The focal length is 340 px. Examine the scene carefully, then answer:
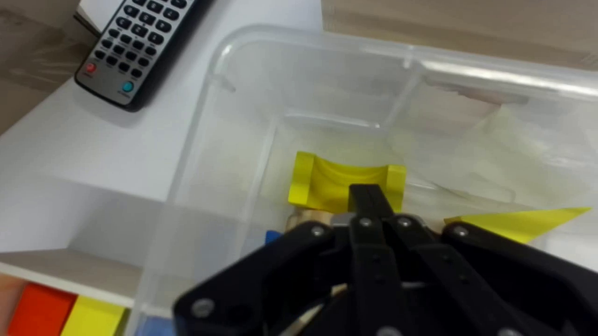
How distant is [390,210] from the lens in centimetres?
13.9

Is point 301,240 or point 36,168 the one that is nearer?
point 301,240

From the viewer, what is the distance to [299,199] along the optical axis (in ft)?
0.604

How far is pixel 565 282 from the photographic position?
0.094m

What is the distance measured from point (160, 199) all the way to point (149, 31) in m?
0.114

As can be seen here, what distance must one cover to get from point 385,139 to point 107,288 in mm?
177

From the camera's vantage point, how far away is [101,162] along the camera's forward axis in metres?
0.242

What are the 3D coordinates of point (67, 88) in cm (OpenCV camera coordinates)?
(-17.4, -6.0, 25.5)

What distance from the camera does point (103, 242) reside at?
23.1 cm

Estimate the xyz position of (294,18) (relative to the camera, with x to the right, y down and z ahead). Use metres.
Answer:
(-0.005, -0.109, 0.247)

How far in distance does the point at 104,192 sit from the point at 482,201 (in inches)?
9.76

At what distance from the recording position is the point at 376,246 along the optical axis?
0.105 m

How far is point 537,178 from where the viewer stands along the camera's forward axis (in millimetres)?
202

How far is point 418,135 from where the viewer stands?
21.7 cm

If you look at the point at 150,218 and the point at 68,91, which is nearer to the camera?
the point at 150,218

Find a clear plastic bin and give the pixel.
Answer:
[210, 93]

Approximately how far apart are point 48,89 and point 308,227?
0.240m
